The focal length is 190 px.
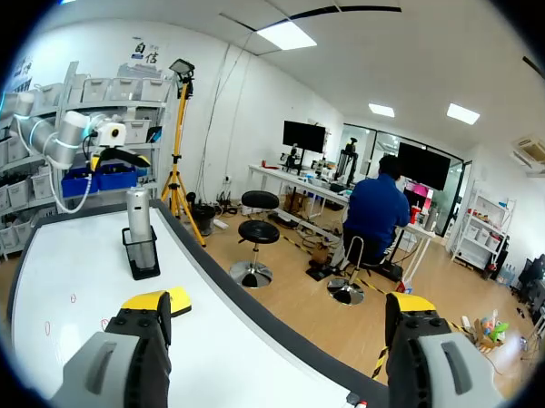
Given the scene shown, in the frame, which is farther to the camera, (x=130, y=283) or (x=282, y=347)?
(x=130, y=283)

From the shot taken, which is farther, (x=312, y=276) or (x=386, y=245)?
(x=312, y=276)

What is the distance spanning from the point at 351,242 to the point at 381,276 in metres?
0.976

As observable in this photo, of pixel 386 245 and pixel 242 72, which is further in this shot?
pixel 242 72

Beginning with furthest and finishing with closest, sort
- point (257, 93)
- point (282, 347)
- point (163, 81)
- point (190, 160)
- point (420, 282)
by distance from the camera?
1. point (257, 93)
2. point (190, 160)
3. point (420, 282)
4. point (163, 81)
5. point (282, 347)

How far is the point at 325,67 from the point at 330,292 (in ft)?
10.927

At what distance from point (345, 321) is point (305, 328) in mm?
341

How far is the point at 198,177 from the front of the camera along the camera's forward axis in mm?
2695

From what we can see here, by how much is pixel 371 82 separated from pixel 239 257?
137.23 inches

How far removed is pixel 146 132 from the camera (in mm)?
1479

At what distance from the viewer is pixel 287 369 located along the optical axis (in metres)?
0.220

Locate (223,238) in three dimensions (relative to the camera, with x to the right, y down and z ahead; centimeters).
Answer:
(-55.6, 38.4, 211.4)

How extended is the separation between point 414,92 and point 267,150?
298.9cm

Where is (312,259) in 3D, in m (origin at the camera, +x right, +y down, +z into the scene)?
(0.436, 0.603, 1.979)

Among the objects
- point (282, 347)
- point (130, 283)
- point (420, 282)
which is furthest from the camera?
point (420, 282)

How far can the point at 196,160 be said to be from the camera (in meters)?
2.584

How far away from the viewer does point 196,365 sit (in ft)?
0.643

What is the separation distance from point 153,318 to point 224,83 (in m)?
3.083

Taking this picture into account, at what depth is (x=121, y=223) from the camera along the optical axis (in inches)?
20.42

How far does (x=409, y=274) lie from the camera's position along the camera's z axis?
1.833 metres

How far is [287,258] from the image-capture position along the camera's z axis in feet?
6.422

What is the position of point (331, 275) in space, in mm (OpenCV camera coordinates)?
(602, 720, 1782)

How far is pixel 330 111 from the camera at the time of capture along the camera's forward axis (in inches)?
183.72
